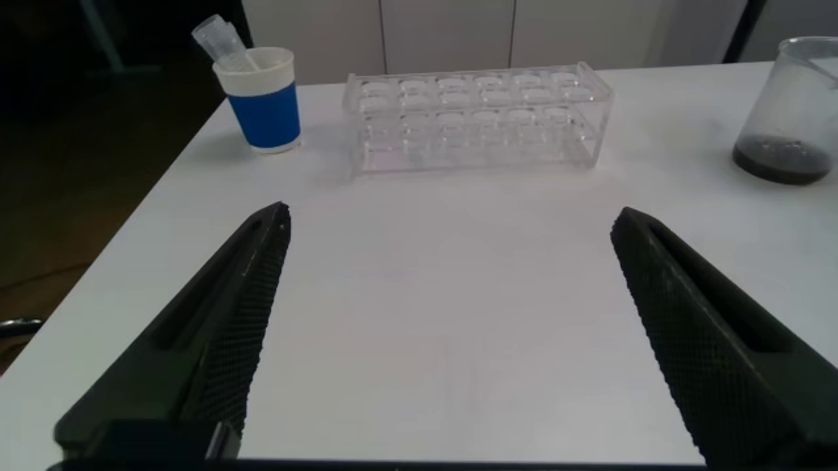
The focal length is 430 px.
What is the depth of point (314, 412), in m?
0.235
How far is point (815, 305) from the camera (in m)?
0.274
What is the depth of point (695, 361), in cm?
8.4
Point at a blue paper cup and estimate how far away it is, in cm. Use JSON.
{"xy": [259, 90], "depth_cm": 40.7}
